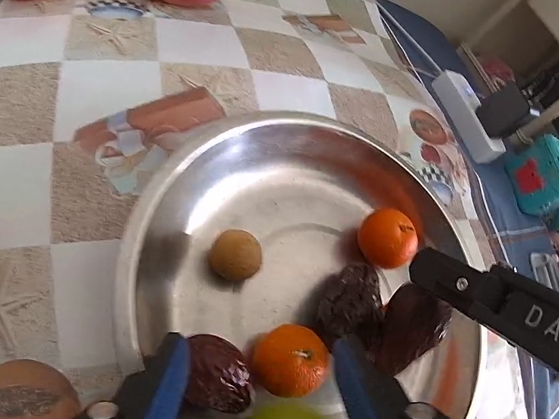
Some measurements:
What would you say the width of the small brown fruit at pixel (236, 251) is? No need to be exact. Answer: About 26 millimeters.
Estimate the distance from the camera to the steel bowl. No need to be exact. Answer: About 229 millimeters.
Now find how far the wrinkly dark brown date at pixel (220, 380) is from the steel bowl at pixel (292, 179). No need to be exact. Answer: About 135 millimeters.
